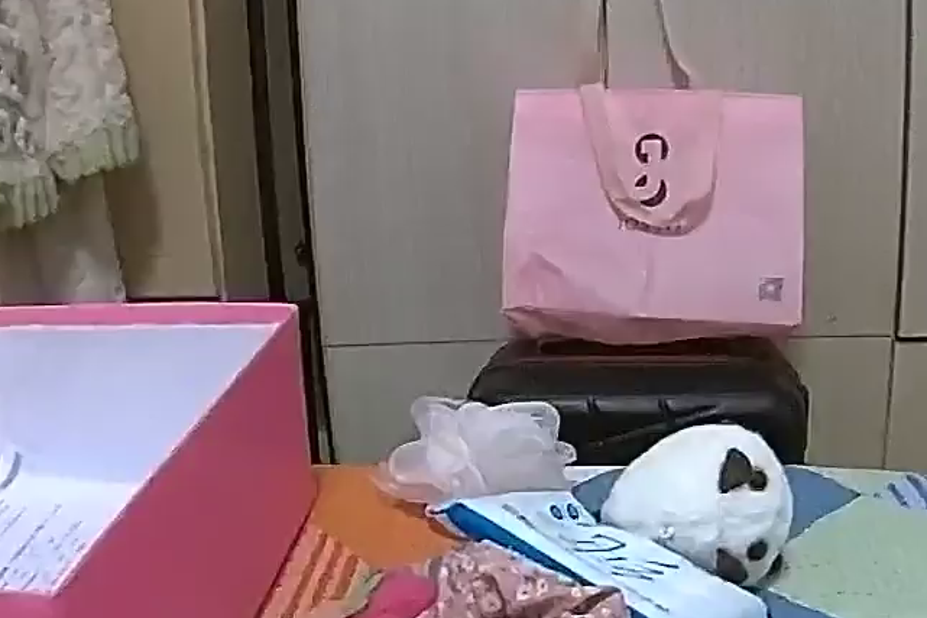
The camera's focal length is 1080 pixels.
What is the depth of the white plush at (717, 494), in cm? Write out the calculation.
Actual span ≈ 7.5 cm
Endpoints: (639, 457), (790, 529)
Span in pixels = √((790 − 639)² + (529 − 457)²) = 167 px
Depth = focal length × actual span ÷ span in pixels = 1080 × 7.5 ÷ 167 = 48.5 cm
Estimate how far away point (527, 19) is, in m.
1.147
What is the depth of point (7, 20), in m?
1.051
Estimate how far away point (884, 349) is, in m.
1.308
